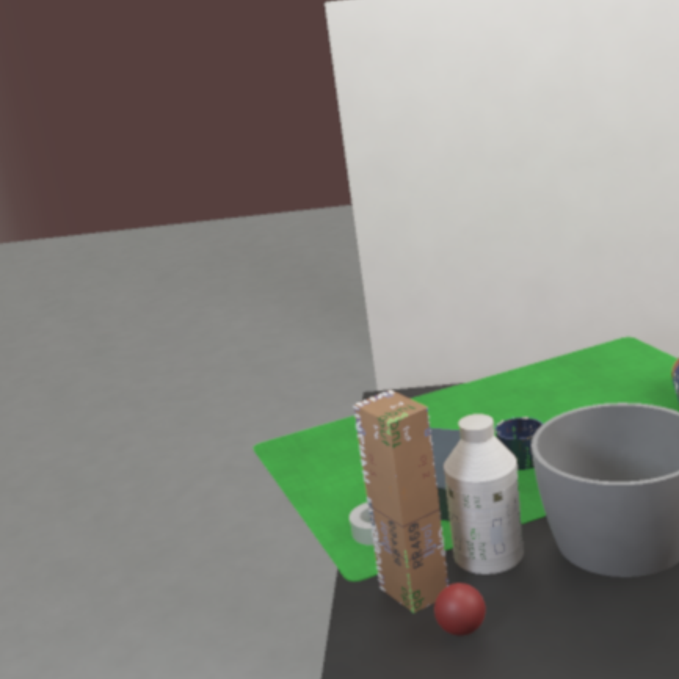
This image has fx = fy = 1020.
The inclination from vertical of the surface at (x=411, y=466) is 0 deg.
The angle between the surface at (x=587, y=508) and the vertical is 6 deg.
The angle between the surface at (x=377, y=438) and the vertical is 0 deg.
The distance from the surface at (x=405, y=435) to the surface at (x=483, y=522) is 13.4 centimetres.
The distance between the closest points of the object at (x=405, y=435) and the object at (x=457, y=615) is 2.5 centimetres.
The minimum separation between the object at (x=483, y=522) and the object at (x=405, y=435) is 3.3 centimetres.
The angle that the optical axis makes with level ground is 21 deg.
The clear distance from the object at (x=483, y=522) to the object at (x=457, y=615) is 5.9 centimetres.
